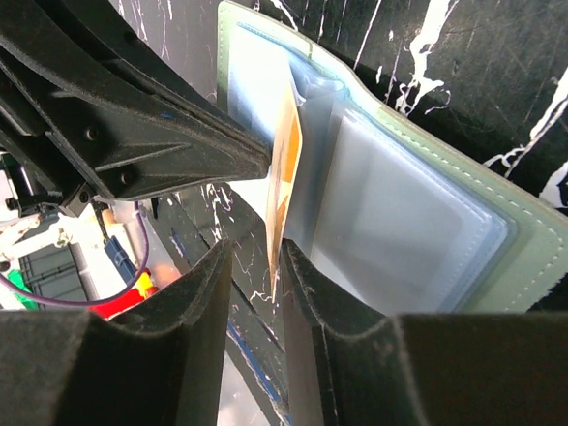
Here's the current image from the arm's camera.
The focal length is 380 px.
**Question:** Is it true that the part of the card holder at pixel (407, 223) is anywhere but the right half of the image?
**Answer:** No

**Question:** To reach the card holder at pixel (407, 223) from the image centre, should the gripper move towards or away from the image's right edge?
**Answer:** Towards

